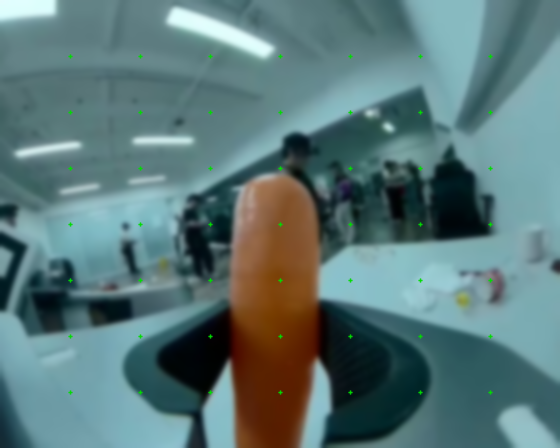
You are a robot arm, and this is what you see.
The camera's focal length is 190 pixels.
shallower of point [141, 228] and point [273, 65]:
point [273, 65]
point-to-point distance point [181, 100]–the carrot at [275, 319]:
427 cm
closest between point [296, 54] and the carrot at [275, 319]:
the carrot at [275, 319]
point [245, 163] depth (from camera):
412 cm
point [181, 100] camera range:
300 cm
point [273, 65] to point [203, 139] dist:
303 cm
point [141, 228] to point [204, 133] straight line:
334 cm
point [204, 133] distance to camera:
436 cm
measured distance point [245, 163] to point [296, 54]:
247 cm
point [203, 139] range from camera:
468 cm
